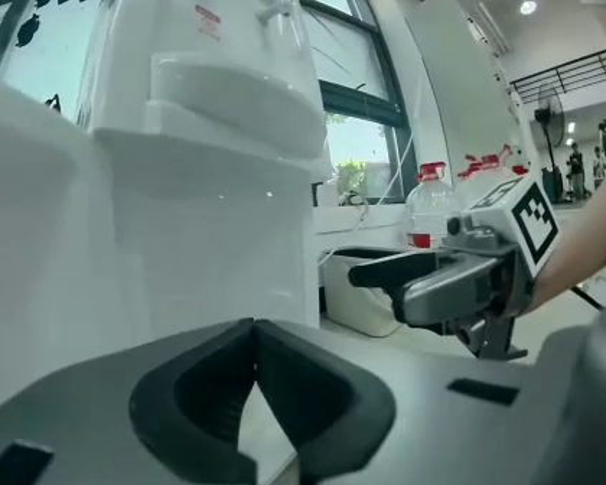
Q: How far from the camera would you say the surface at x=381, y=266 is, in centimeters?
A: roughly 25.1 centimeters
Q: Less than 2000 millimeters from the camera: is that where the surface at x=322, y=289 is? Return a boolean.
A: true
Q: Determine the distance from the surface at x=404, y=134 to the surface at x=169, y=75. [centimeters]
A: roughly 189.2 centimeters
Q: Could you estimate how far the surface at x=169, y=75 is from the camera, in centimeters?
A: roughly 9.3 centimeters
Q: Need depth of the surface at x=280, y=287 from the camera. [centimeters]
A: roughly 31.1 centimeters
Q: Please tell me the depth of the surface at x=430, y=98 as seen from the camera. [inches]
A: roughly 52.6 inches
